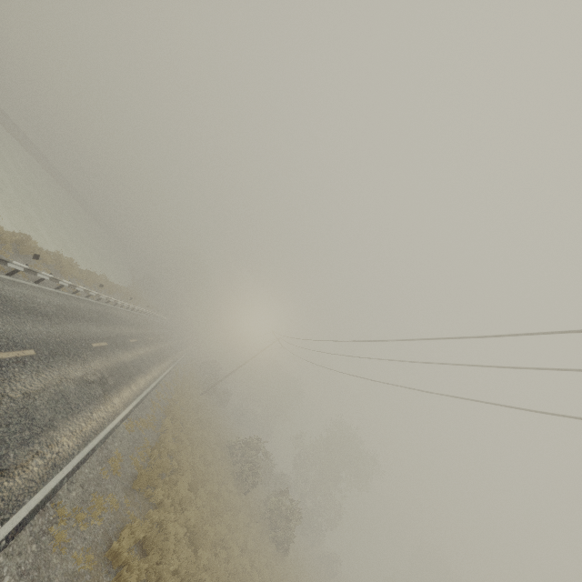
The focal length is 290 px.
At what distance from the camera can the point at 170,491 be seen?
12.1 m

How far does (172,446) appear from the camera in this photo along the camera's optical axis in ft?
49.2

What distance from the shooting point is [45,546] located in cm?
611

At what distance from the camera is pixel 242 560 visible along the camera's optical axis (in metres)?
14.1

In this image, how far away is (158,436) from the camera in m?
15.6

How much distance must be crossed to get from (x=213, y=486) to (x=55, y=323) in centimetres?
1293

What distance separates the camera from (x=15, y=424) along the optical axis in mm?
7117

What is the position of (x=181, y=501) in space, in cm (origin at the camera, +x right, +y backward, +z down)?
(-480, -1274, 922)

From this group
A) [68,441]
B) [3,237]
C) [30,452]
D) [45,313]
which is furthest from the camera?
[3,237]

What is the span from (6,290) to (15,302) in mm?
587

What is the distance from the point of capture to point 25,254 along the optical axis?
1478 centimetres

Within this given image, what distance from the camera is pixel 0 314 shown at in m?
9.48

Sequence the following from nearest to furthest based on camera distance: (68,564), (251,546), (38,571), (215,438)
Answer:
(38,571)
(68,564)
(251,546)
(215,438)

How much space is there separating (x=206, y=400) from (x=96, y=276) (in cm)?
1972

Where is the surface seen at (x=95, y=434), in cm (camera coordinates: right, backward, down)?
(-677, -1005, 494)

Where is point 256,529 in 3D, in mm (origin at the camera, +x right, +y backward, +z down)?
(-2256, -19250, 15791)

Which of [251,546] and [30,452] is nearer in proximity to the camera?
[30,452]

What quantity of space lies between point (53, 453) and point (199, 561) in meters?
6.82

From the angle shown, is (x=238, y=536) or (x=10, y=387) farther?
(x=238, y=536)

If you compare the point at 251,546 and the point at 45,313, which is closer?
the point at 45,313
